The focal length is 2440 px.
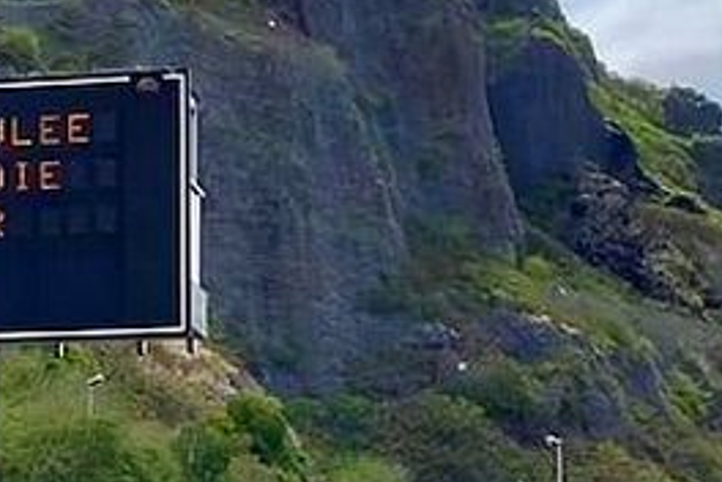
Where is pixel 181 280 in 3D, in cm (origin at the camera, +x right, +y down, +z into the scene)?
(-190, 42, 2576)

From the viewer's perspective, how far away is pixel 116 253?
85.0 feet

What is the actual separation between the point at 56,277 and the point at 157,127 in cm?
196

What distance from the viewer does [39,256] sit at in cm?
2601

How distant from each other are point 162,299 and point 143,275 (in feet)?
1.12

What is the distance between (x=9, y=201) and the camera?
26.3 m

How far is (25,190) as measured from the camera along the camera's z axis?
2623 centimetres

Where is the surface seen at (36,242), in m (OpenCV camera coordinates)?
(-3.48, 0.01, 26.03)

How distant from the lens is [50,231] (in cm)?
2600

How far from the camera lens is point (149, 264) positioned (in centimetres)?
2580

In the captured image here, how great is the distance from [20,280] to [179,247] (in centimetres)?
176

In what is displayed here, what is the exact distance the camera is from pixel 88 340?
84.6 feet

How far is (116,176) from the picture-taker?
26126mm

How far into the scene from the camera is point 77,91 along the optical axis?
2653cm

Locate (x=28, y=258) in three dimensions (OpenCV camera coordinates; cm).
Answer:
(-357, 19, 2606)
